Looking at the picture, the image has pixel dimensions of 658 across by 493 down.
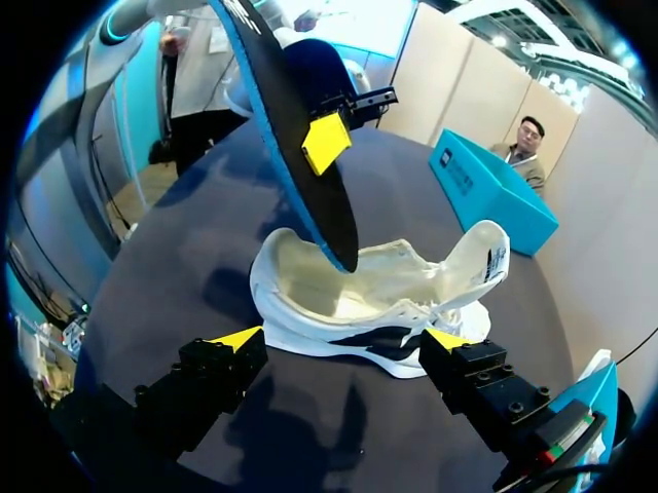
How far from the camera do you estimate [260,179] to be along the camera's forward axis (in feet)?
1.28

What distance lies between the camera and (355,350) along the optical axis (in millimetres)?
202

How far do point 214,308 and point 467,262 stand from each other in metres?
0.27

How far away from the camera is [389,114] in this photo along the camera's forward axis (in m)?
1.66

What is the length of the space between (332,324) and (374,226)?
0.801 feet

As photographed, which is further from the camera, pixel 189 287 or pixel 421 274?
pixel 189 287

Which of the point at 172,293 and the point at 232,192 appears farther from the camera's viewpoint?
the point at 232,192

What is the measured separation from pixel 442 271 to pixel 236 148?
53.9cm

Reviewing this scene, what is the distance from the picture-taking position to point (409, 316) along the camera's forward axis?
15.3cm

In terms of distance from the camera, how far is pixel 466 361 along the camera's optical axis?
61mm

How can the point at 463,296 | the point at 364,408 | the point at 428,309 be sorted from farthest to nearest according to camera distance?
1. the point at 364,408
2. the point at 428,309
3. the point at 463,296

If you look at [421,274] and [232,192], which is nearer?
[421,274]

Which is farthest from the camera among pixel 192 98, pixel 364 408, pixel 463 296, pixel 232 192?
pixel 192 98

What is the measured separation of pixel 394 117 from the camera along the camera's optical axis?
5.511 ft

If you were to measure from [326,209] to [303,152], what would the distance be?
35mm

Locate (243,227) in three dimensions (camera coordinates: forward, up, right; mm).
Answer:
(303, 38, -152)

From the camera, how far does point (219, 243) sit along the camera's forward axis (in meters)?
0.27

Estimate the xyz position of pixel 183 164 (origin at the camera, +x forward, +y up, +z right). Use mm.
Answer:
(725, 399, -727)

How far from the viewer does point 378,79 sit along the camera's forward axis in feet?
4.48

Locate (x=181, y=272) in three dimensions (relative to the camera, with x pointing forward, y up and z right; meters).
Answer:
(0.229, -0.027, -0.216)

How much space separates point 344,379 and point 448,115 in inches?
91.71

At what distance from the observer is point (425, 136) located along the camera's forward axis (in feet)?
6.05

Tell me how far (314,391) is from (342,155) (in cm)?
53.1
